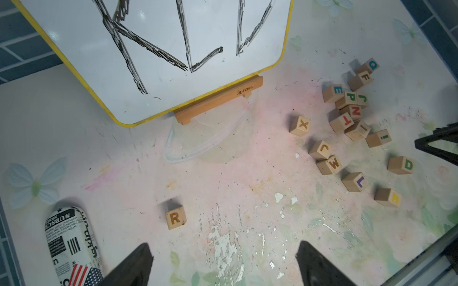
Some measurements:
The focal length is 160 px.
Taking the point where the gripper's fingers meet when closed as the origin, give the x, y, z location of the American flag in millimeters along the camera axes, x forward, y left, z up. (165, 226, -137)
